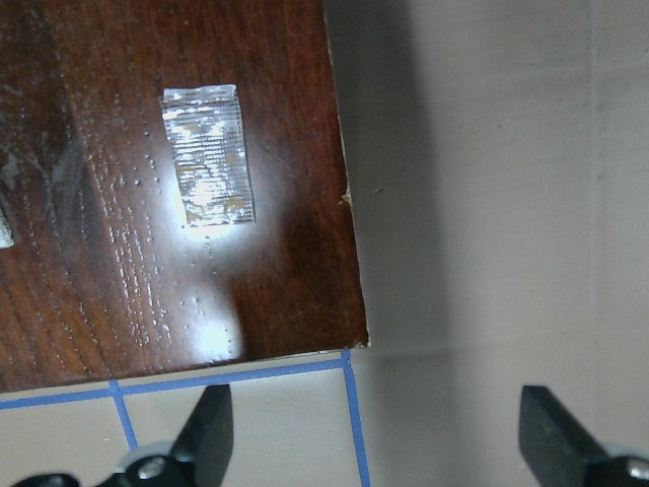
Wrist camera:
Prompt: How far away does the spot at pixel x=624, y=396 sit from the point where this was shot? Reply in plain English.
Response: Looks like 47.1 cm.

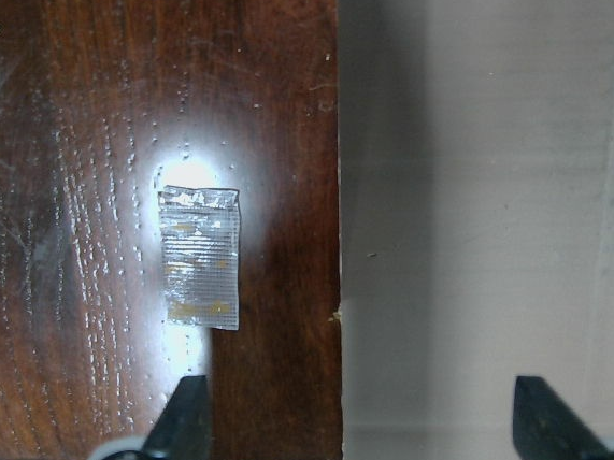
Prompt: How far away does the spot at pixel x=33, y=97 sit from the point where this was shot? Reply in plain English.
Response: Looks like 20.0 cm.

